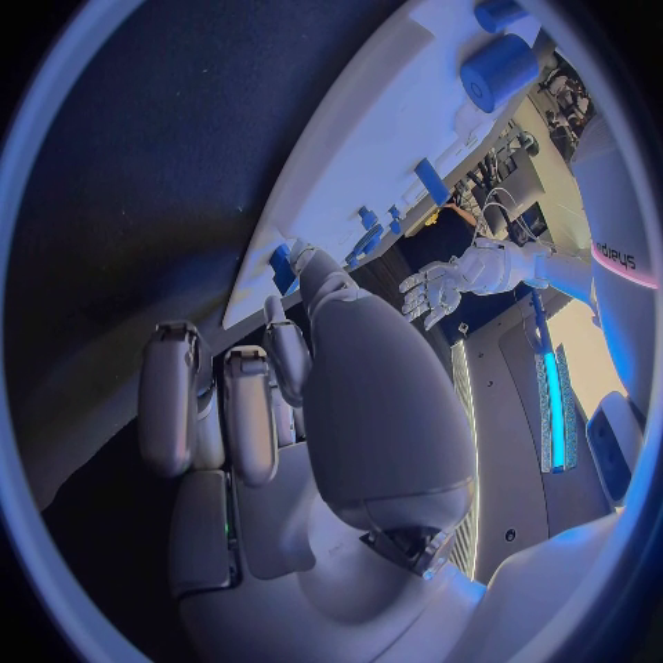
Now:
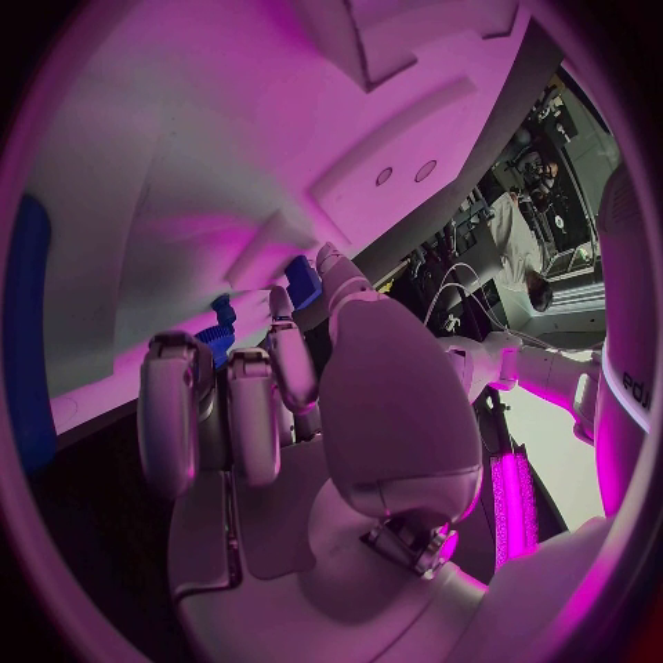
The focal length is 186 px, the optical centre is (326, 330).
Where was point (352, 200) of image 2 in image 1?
[444, 164]
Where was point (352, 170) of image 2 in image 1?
[447, 156]
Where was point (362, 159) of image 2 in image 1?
[451, 152]
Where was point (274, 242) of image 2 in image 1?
[420, 182]
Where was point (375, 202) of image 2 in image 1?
[450, 162]
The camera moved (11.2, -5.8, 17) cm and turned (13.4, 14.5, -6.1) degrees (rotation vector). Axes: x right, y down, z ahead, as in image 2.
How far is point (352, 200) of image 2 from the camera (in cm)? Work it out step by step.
In image 1: (444, 164)
Lens distortion: too large to triangulate
Depth ≈ 10.3 cm
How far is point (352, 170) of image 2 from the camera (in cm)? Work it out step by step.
In image 1: (447, 156)
Lens distortion: too large to triangulate
Depth ≈ 7.9 cm
